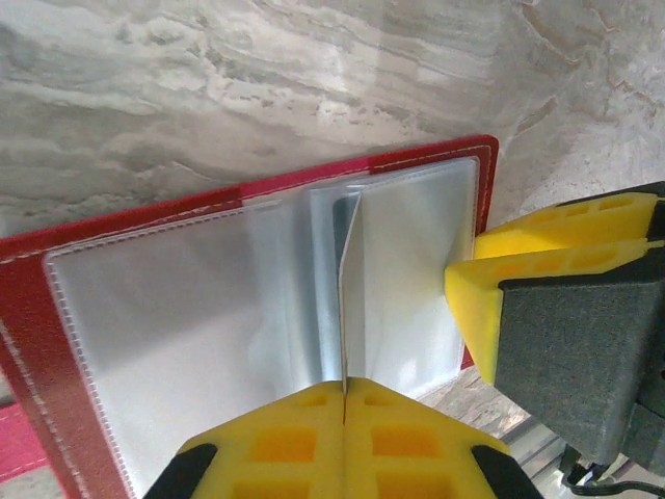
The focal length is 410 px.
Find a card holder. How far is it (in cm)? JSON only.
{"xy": [200, 319], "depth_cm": 10.9}
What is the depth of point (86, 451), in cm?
10.5
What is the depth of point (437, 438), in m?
0.066
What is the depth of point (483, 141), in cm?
14.9
